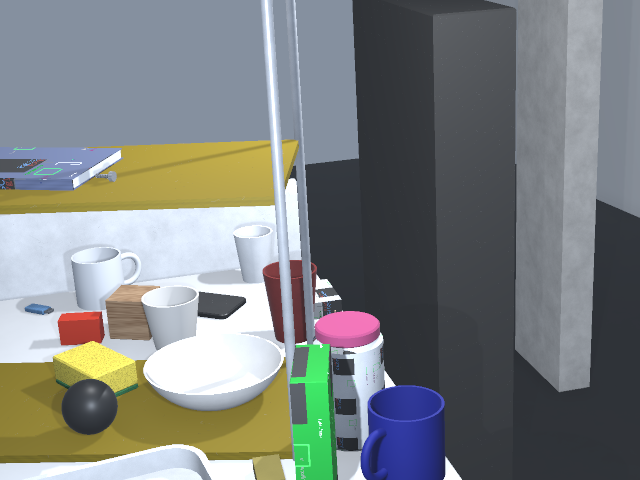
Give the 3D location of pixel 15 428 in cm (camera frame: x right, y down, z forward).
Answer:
(-37.6, 23.3, 129.4)

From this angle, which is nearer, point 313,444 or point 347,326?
point 313,444

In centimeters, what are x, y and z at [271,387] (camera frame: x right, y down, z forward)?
(-6.3, 19.2, 136.2)

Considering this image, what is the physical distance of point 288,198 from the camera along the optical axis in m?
1.898

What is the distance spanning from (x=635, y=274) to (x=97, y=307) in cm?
302.2

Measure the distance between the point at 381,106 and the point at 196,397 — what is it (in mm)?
1515

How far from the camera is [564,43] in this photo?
2.963 metres

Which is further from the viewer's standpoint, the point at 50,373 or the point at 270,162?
the point at 50,373

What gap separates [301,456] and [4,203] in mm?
424

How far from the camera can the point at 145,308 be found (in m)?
1.484

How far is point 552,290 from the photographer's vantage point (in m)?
3.254

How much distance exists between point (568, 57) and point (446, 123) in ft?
2.790

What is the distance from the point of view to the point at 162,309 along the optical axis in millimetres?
1466

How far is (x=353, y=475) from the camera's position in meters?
1.171

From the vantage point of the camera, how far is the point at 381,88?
2622mm

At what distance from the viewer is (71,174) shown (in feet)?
3.888
